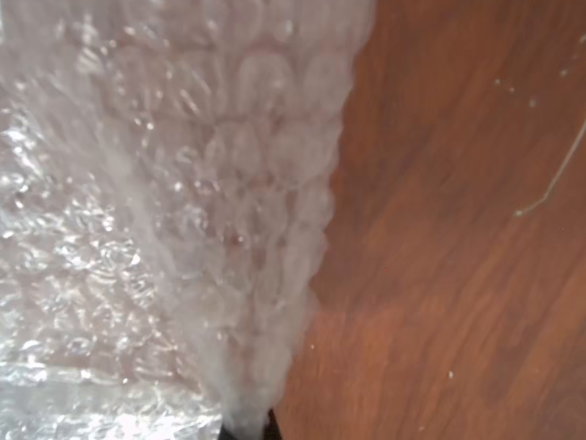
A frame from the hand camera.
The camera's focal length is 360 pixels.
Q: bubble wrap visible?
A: Yep.
